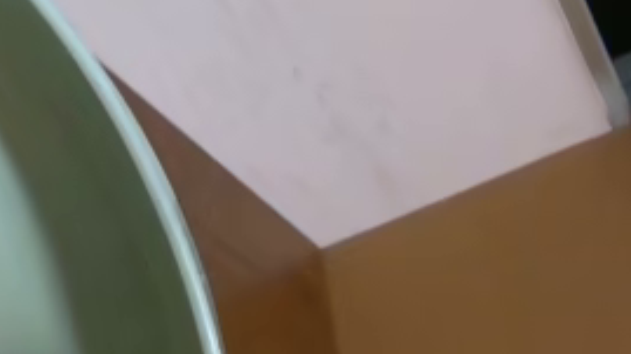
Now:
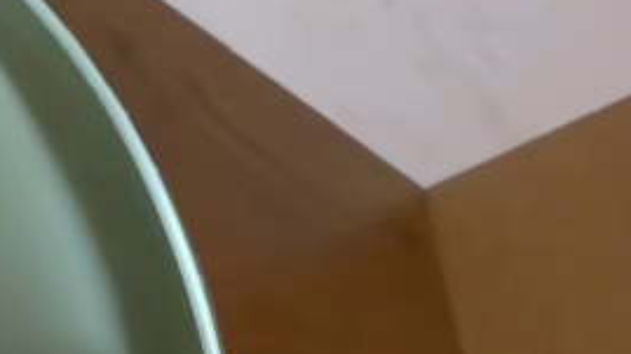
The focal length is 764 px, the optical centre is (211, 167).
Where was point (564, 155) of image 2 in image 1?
[447, 224]
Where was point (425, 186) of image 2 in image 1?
[322, 246]
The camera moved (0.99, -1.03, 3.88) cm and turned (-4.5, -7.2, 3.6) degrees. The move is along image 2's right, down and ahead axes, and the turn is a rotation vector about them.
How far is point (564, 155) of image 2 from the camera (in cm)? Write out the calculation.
Match in image 1: (447, 224)
Lens distortion: small
With the camera's turn undone = (447, 224) rotated by (4.5, 7.2, -3.6) degrees = (558, 146)
Parallax in y = 146 − 155 = -9 px, too small to triangulate
Depth by eye ≈ 77.1 cm
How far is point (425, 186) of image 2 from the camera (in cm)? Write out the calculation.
Match in image 1: (322, 246)
Lens distortion: small
With the camera's turn undone = (322, 246) rotated by (4.5, 7.2, -3.6) degrees = (425, 177)
Parallax in y = 177 − 186 = -9 px, too small to triangulate
Depth by eye ≈ 86.7 cm
